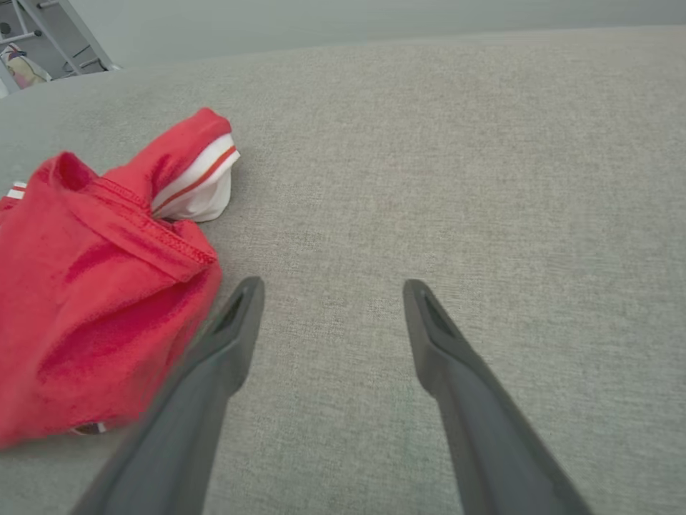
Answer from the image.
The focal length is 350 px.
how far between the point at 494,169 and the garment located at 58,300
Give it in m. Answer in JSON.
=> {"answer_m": 0.245}
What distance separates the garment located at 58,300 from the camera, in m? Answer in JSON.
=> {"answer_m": 0.145}
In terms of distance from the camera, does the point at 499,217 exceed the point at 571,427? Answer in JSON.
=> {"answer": true}
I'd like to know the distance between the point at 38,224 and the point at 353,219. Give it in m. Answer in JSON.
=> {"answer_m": 0.169}
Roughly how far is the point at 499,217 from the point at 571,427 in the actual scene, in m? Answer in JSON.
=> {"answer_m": 0.109}
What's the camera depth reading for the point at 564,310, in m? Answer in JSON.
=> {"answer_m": 0.174}
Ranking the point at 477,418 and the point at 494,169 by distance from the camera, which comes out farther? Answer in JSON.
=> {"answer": "point at 494,169"}
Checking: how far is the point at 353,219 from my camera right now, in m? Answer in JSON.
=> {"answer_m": 0.219}
